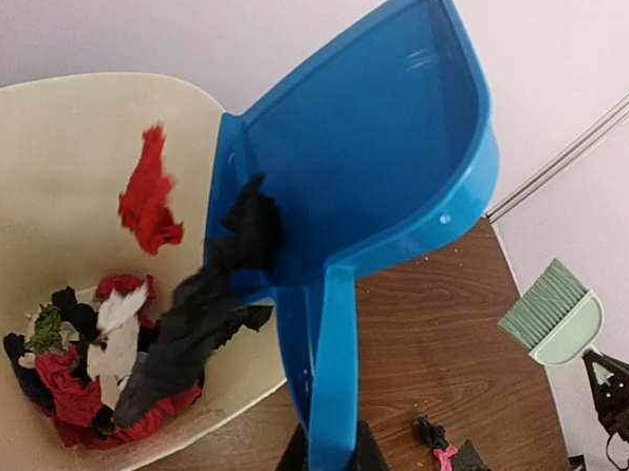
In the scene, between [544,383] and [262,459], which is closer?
[262,459]

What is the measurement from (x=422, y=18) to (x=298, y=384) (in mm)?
122

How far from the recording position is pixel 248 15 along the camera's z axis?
1.359 feet

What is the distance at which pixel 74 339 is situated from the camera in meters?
0.277

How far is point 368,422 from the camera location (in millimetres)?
423

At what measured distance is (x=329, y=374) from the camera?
7.4 cm

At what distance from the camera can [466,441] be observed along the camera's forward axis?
0.470 m

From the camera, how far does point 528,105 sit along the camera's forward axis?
0.610m

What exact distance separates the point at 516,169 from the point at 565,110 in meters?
0.205

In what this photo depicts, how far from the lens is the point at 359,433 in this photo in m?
0.080

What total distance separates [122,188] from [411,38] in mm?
252

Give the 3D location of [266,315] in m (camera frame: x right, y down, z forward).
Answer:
(-0.028, 0.047, 0.205)

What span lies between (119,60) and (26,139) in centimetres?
31.9

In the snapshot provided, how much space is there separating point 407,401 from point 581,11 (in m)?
0.730

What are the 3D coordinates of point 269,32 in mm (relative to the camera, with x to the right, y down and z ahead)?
(-65, -284, 441)

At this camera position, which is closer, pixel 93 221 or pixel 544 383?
pixel 93 221

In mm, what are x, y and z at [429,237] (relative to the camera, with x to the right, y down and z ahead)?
(24, 0, 73)

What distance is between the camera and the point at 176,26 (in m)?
0.403

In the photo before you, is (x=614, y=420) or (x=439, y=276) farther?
(x=439, y=276)

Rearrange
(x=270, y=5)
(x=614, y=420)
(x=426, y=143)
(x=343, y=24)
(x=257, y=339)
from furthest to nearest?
(x=343, y=24) → (x=270, y=5) → (x=614, y=420) → (x=257, y=339) → (x=426, y=143)

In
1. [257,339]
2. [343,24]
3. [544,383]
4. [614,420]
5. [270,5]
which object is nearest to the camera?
[257,339]

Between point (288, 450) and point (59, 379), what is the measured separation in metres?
0.266

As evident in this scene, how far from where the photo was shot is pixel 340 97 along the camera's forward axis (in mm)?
125
